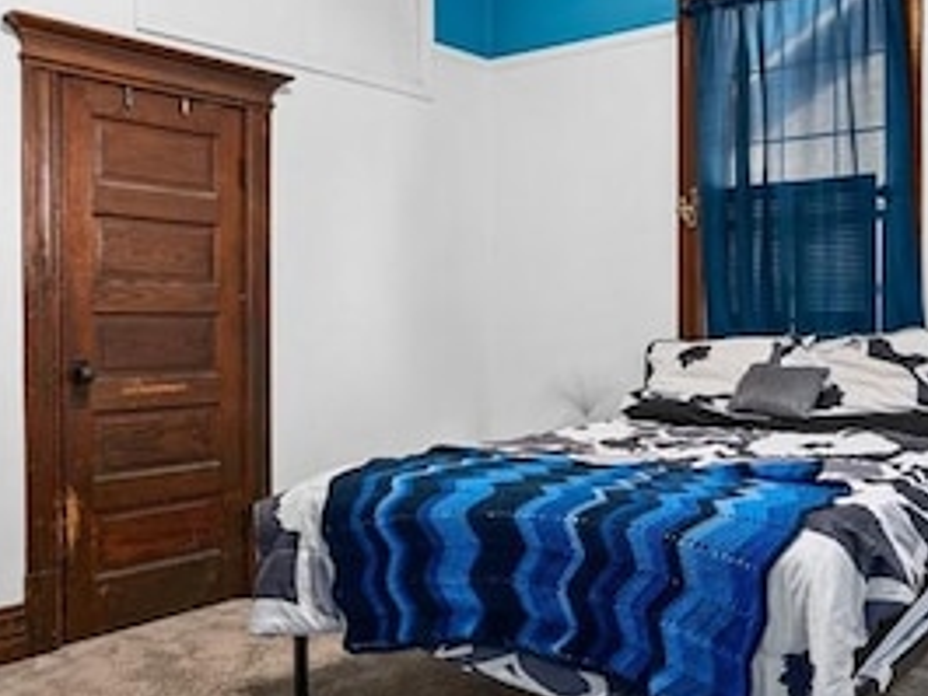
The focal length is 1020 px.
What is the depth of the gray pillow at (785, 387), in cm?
393.6
